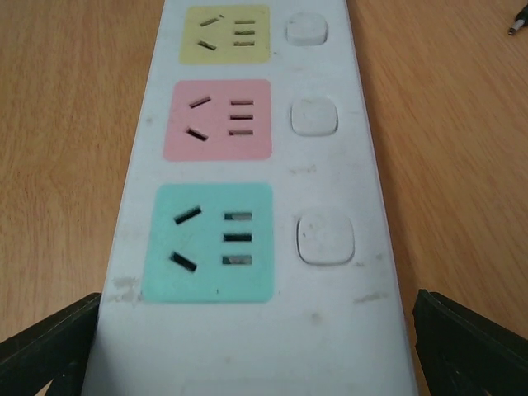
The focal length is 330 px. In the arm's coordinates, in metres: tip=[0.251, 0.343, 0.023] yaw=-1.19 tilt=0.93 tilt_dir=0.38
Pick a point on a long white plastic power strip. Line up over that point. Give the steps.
Long white plastic power strip: pixel (252, 285)
Where the gripper would land: (263, 310)
Error right in the image ~ -0.004 m
Error up in the image ~ 0.005 m
Image right, in the arm's axes = (cos(yaw), sin(yaw)) = (cos(-1.19), sin(-1.19)) = (0.372, -0.928)
Image up, in the arm's axes = (-sin(yaw), cos(yaw)) = (0.928, 0.372)
Move = error right * image right + error up * image up = -0.004 * (0.372, -0.928) + 0.005 * (0.928, 0.372) = (0.003, 0.006) m
Target = tip + move = (0.251, 0.343) + (0.003, 0.006) = (0.254, 0.349) m
Length of the move = sqrt(0.003**2 + 0.006**2) = 0.007 m
Lined up before moving (within 0.02 m)? 0.007 < 0.02, so yes
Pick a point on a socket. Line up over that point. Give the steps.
Socket: pixel (209, 253)
Where the gripper would land: (263, 310)
Error right in the image ~ -0.015 m
Error up in the image ~ 0.013 m
Image right, in the arm's axes = (cos(yaw), sin(yaw)) = (cos(-1.19), sin(-1.19)) = (0.372, -0.928)
Image up, in the arm's axes = (-sin(yaw), cos(yaw)) = (0.928, 0.372)
Move = error right * image right + error up * image up = -0.015 * (0.372, -0.928) + 0.013 * (0.928, 0.372) = (0.006, 0.019) m
Target = tip + move = (0.251, 0.343) + (0.006, 0.019) = (0.257, 0.362) m
Length of the move = sqrt(0.006**2 + 0.019**2) = 0.01992 m
Lined up before moving (within 0.02 m)? 0.01992 < 0.02, so yes
